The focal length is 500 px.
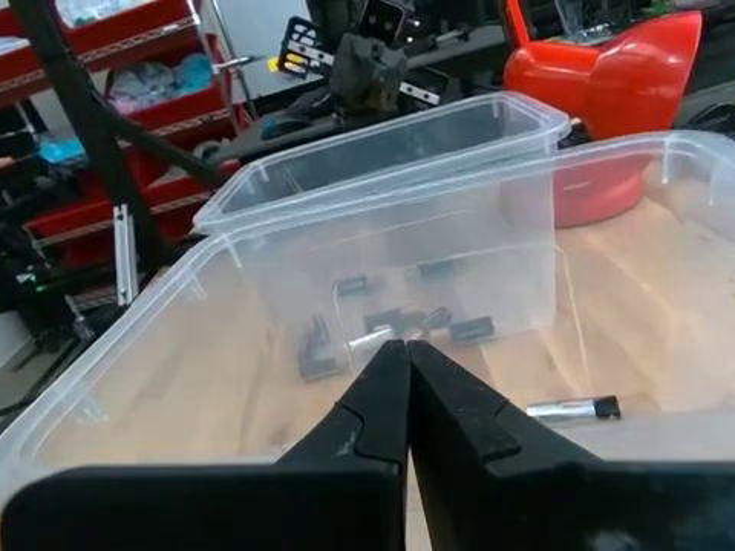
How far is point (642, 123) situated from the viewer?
1.276ft

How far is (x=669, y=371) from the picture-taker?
11.94 inches

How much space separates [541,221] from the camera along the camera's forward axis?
335 millimetres

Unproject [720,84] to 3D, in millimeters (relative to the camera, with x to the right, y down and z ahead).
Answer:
(2238, -1210, 3143)

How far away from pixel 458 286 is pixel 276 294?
0.135 meters

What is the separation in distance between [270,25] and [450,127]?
2545 millimetres

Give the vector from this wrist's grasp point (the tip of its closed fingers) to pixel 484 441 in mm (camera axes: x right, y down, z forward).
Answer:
(5, 2, -46)

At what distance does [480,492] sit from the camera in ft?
0.192

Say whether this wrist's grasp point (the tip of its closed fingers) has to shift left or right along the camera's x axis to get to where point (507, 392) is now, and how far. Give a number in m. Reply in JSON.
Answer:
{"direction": "right", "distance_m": 0.082}

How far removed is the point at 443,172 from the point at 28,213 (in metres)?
0.766

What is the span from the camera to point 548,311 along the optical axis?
14.94 inches

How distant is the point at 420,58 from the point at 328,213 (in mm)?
915

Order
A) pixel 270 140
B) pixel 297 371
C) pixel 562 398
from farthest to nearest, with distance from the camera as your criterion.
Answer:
pixel 270 140, pixel 297 371, pixel 562 398

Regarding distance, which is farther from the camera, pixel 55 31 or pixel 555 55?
pixel 55 31

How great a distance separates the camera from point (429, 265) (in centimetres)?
35.9

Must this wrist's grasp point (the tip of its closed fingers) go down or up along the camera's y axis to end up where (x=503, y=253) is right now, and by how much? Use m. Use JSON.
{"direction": "up", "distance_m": 0.035}

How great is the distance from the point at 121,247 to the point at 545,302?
22.76 inches

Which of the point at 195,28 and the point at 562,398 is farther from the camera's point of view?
the point at 195,28

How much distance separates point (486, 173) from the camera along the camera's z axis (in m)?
0.316

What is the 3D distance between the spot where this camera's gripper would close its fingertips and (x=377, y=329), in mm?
283

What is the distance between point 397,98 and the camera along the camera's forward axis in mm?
548

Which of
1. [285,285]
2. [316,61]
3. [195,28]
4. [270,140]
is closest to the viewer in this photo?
[285,285]

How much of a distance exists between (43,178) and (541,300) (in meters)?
0.818

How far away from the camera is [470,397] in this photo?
7.6 cm

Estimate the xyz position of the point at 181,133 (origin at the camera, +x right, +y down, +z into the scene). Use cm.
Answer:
(-87.7, -66.7, 233.4)

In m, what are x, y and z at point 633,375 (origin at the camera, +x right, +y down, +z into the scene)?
(0.166, 0.063, 0.309)
